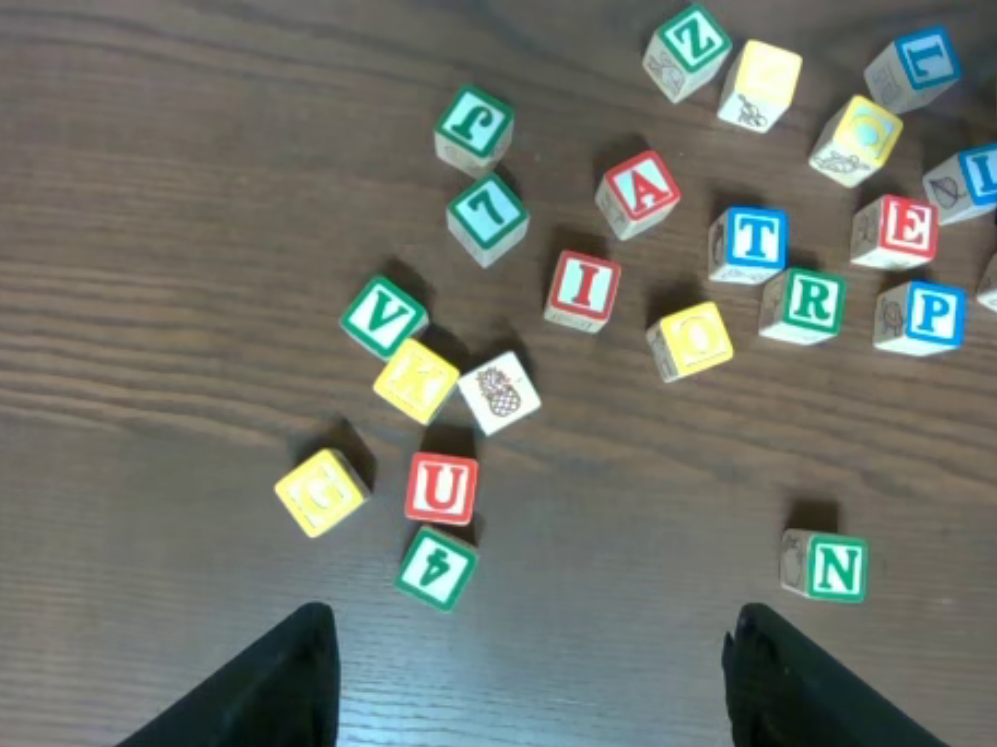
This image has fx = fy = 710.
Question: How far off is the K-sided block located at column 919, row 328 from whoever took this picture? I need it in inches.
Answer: 14.0 in

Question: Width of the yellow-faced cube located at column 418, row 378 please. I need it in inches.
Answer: 1.2 in

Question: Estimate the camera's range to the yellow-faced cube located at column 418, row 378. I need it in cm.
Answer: 33.2 cm

